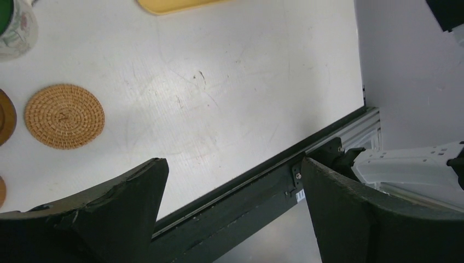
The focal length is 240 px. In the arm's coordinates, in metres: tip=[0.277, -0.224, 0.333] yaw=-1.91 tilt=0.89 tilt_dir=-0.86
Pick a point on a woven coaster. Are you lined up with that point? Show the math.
Woven coaster: at (63, 114)
Where the gripper would land, going straight down: (141, 123)
Offset right in the image: about -0.111 m
Offset up in the image: about 0.018 m
Image right, in the arm's axes = (cos(yaw), sin(yaw)) = (cos(-1.91), sin(-1.91)) = (-0.333, -0.943)
Image up, in the arm's axes = (-sin(yaw), cos(yaw)) = (0.943, -0.333)
Move = offset right * image right + offset up * image up = -0.111 * (-0.333, -0.943) + 0.018 * (0.943, -0.333) = (0.054, 0.099) m
Goal = tip + move = (0.277, -0.224) + (0.054, 0.099) = (0.331, -0.125) m
Length of the move = sqrt(0.054^2 + 0.099^2) = 0.113 m
Lined up (within 0.02 m)? 0.113 >= 0.02, so no
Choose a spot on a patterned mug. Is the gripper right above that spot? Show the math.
Patterned mug: at (19, 34)
Where the gripper would land, going straight down: (141, 123)
Offset right in the image: about -0.138 m
Offset up in the image: about 0.112 m
Image right, in the arm's axes = (cos(yaw), sin(yaw)) = (cos(-1.91), sin(-1.91)) = (-0.333, -0.943)
Image up, in the arm's axes = (-sin(yaw), cos(yaw)) = (0.943, -0.333)
Move = offset right * image right + offset up * image up = -0.138 * (-0.333, -0.943) + 0.112 * (0.943, -0.333) = (0.152, 0.093) m
Goal = tip + move = (0.277, -0.224) + (0.152, 0.093) = (0.429, -0.131) m
Length of the move = sqrt(0.152^2 + 0.093^2) = 0.178 m
Lined up (within 0.02 m)? 0.178 >= 0.02, so no
